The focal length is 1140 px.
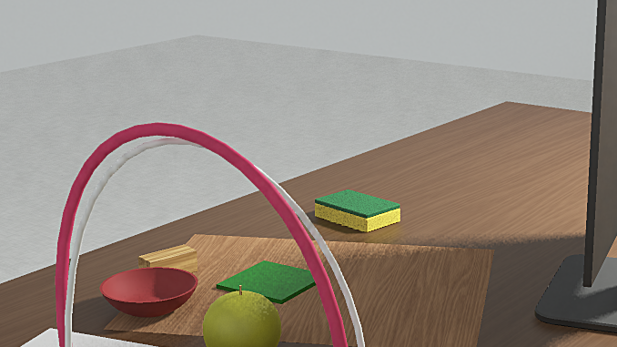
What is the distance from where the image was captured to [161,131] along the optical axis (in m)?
0.828

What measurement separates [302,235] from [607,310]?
62.9cm

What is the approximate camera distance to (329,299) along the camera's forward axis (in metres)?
0.767

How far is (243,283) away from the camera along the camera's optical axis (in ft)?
4.608

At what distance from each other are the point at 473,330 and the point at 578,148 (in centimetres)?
83.3

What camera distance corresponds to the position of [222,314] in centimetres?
116.2

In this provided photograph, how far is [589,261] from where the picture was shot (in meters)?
1.082

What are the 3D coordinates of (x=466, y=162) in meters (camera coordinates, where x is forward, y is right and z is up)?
(1.943, 0.269, 0.019)

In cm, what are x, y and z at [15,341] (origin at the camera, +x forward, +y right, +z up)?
(126.9, -32.3, -18.5)

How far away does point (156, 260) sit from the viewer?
142.4 centimetres

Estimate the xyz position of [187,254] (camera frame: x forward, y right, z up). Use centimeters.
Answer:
(144.9, -15.4, -10.3)

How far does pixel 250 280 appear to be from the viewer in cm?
141.3

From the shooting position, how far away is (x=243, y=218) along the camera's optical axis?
5.493 ft

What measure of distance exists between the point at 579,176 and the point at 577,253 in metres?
0.375

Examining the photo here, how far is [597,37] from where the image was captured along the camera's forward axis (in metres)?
1.025

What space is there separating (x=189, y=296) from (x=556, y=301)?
1.395 ft
